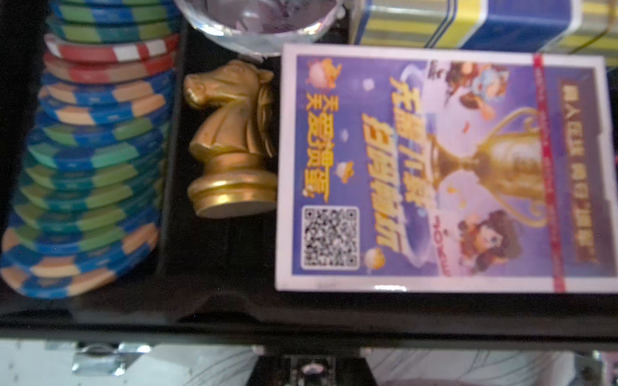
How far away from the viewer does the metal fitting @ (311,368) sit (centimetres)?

7.3cm, roughly.

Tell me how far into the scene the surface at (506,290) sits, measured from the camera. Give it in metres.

Around 0.065m.

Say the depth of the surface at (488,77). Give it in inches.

Somewhere near 2.7in.

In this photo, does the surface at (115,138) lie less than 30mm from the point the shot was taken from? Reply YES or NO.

NO

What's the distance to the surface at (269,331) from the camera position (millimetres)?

It's roughly 64mm from the lens.

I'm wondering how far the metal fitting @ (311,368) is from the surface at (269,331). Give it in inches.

roughly 0.8in

